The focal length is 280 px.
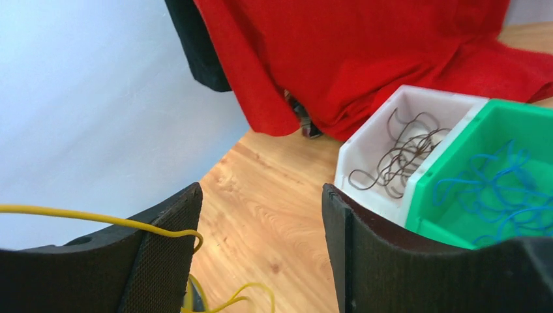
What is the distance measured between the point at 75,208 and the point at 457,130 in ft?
2.32

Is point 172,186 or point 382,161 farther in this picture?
point 172,186

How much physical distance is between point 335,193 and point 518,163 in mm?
339

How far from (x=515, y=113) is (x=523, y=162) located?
70 mm

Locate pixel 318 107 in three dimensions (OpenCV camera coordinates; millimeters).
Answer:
(73, -77, 462)

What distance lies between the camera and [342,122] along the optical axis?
1.581 ft

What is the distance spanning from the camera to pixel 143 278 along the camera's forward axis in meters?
0.08

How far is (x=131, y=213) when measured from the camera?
0.66 metres

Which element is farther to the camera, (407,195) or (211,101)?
(211,101)

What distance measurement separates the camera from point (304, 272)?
0.39 m

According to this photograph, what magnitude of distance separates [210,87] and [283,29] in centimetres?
13.7

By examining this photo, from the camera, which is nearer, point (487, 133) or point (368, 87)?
point (487, 133)

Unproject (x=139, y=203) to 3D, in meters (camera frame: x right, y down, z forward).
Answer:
(-0.322, 0.116, 0.667)

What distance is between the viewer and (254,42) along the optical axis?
36.6 centimetres

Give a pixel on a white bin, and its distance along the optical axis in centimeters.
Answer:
(364, 150), 40.6 centimeters

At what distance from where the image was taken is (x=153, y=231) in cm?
8.8

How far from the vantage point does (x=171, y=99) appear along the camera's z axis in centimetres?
63.8

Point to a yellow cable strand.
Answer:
[98, 219]

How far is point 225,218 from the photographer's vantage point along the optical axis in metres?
0.55
